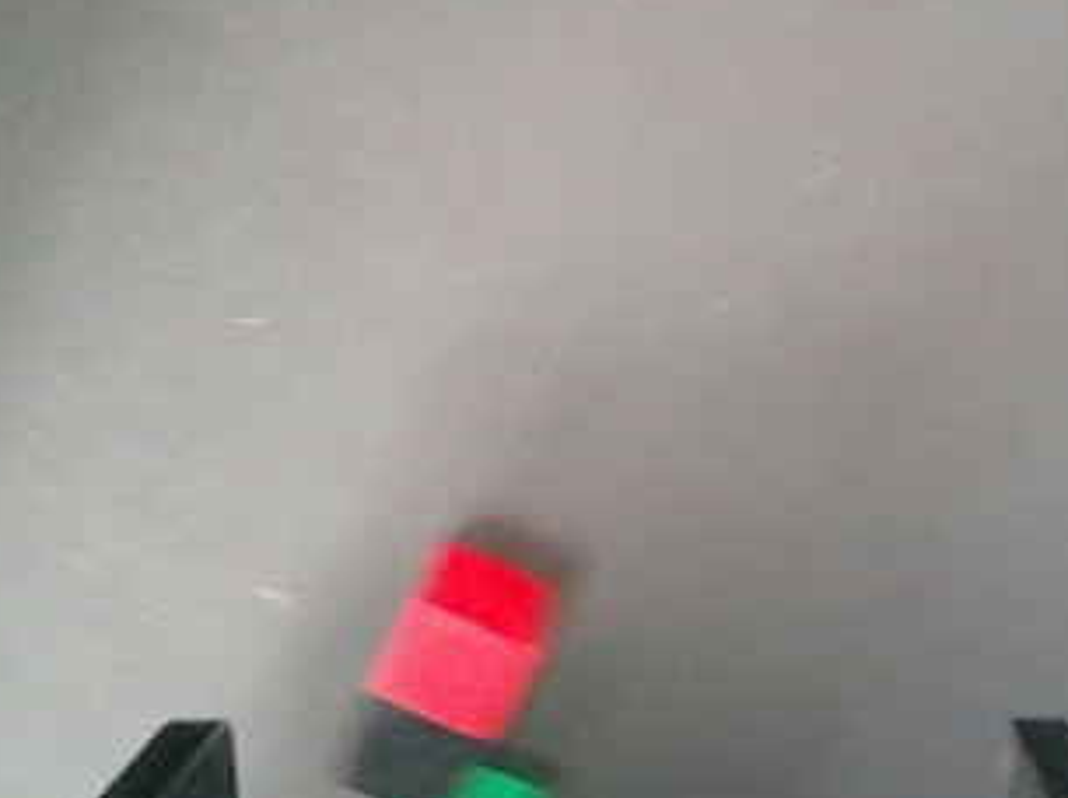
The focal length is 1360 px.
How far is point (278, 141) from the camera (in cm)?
36.1
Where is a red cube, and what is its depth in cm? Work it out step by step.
Location: (467, 649)
Opposite edges: (432, 716), (507, 566)
Apparent span = sqrt((507 - 432)^2 + (716 - 566)^2) = 168 px
True span: about 4.7 cm
Distance = focal length * true span / apparent span = 1360 * 4.7 / 168 = 38.0 cm
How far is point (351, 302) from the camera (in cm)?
37.5
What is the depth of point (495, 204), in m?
0.37
